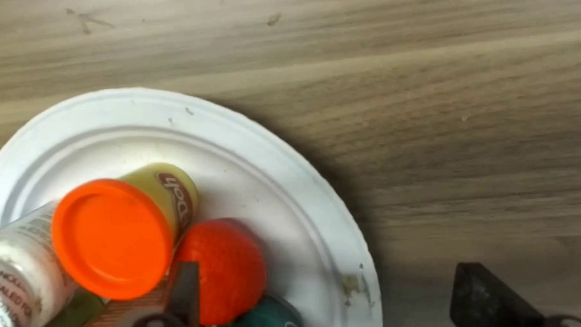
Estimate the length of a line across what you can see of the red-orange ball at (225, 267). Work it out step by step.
Actual size ≈ 4.3 cm
Edge pixels: (208, 220), (242, 313)
Size in pixels = √((242 − 208)² + (313 − 220)²) = 99 px
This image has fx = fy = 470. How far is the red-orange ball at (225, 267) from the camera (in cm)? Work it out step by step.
Distance from the camera = focal length × actual size ÷ size in pixels = 470 × 4.3 ÷ 99 = 20.4 cm
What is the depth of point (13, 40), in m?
0.233
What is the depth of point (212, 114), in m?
0.195
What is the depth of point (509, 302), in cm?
12.8
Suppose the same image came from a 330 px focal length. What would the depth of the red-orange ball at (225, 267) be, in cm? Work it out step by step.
Distance from the camera = focal length × actual size ÷ size in pixels = 330 × 4.3 ÷ 99 = 14.3 cm
